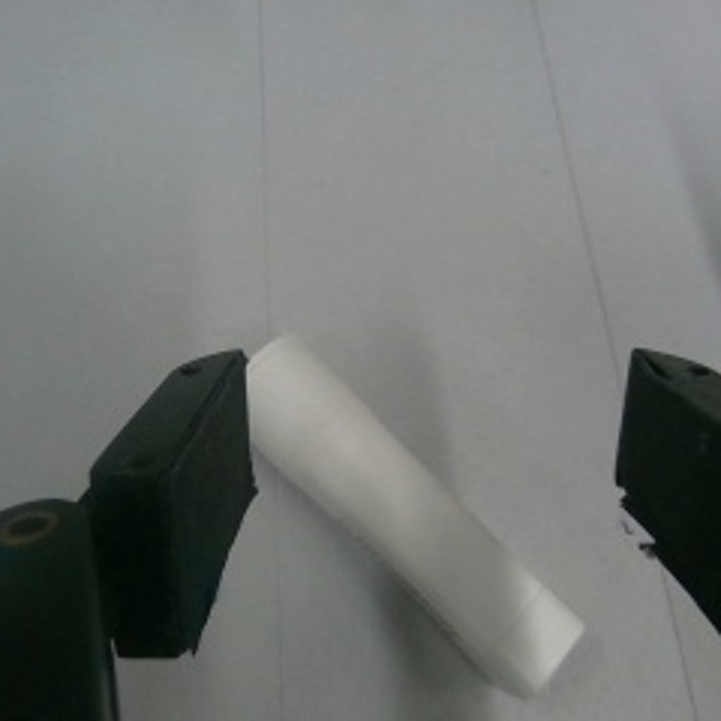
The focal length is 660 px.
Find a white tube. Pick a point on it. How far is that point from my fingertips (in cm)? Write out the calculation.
Where the fingertips would meet: at (429, 397), depth ≈ 11.2 cm
White tube: at (319, 434), depth ≈ 13.6 cm
Ahead = object depth - fingertip depth = 13.6 - 11.2 = 2.4 cm
Right of the fingertips ≈ -2.1 cm
Down from the fingertips ≈ 0.9 cm
Straight-line distance = sqrt(ahead^2 + right^2 + down^2) = sqrt(2.4^2 + (-2.1)^2 + 0.9^2) = 3.3 cm
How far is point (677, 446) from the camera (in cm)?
8.5
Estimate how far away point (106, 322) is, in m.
0.16
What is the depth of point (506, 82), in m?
0.20
